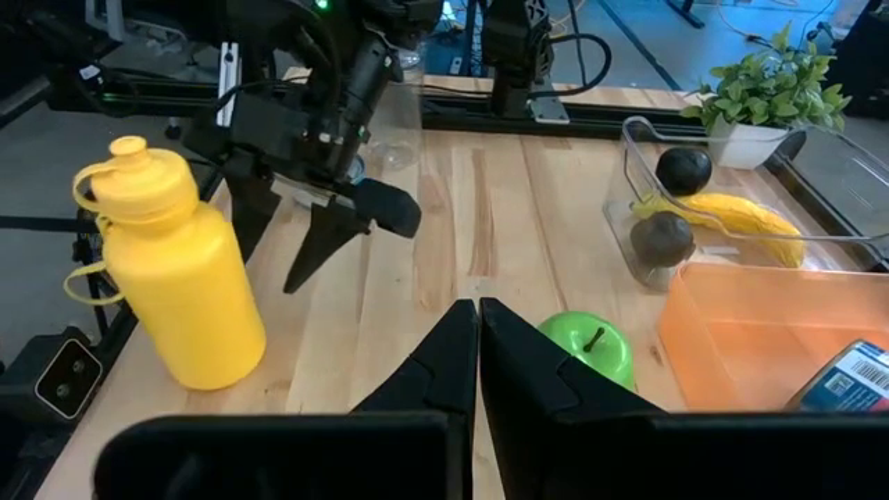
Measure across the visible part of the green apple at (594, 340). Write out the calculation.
True size ≈ 6.3 cm
Edge pixels: (553, 315), (633, 365)
Size in pixels = √((633 - 553)² + (365 - 315)²) = 94 px
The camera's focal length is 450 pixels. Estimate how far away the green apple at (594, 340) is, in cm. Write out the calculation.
Distance from the camera = focal length · true size / size in pixels = 450 · 6.3 / 94 = 30.2 cm
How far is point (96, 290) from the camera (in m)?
1.163
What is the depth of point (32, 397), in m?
0.280
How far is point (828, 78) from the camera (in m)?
2.884
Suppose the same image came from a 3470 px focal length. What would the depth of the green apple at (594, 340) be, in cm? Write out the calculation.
Distance from the camera = focal length · true size / size in pixels = 3470 · 6.3 / 94 = 232.6 cm
